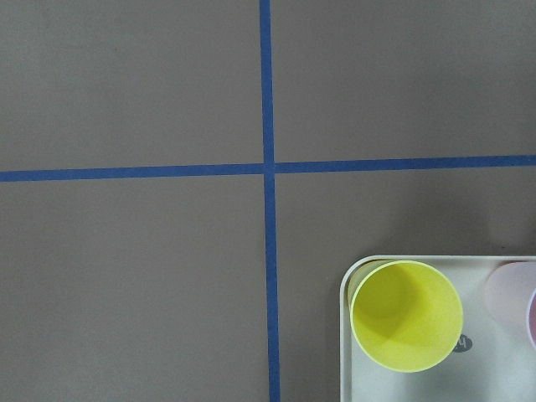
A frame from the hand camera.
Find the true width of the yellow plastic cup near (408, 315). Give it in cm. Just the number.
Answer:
9.3
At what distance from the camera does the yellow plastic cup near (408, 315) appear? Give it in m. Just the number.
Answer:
0.334
